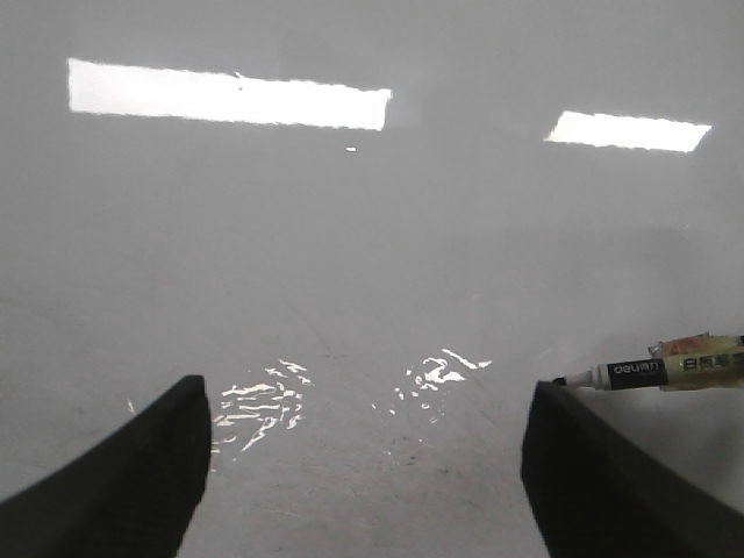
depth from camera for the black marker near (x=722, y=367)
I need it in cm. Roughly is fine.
Approx. 29 centimetres.

